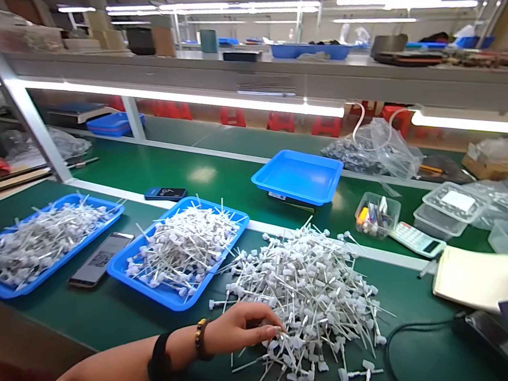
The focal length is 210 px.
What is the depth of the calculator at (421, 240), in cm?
64.1
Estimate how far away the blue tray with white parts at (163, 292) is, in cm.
60.1
